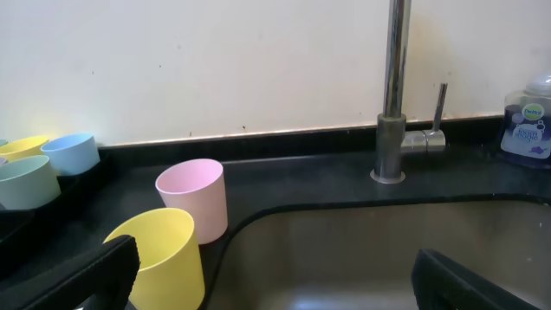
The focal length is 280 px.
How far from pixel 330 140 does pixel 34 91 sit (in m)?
0.534

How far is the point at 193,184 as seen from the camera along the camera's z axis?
35.1cm

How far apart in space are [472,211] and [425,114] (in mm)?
201

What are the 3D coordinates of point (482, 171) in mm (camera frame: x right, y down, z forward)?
(308, 24, 418)

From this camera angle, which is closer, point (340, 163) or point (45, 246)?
point (45, 246)

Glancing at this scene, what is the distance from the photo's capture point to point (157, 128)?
52.5cm

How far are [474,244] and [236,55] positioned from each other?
0.446 m

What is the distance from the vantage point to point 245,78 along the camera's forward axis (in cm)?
48.3

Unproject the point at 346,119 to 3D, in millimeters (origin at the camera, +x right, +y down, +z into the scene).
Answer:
(127, -62, 507)

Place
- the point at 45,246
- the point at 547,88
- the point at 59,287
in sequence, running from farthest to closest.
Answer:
the point at 547,88 > the point at 45,246 > the point at 59,287

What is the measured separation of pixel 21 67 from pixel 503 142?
817 millimetres

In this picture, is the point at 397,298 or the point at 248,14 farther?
the point at 248,14

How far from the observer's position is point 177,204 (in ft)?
0.988

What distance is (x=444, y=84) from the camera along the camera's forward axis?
36.7 cm

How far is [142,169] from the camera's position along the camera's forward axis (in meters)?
0.529

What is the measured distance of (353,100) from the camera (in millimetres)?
492

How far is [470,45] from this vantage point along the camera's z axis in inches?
18.01

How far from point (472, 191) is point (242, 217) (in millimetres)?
306

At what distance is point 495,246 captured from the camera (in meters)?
0.379

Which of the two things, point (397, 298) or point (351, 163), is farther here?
point (351, 163)

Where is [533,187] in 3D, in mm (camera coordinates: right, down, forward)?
(343, 43, 375)

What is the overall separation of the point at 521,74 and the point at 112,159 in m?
0.731

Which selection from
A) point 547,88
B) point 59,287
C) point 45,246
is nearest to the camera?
point 59,287
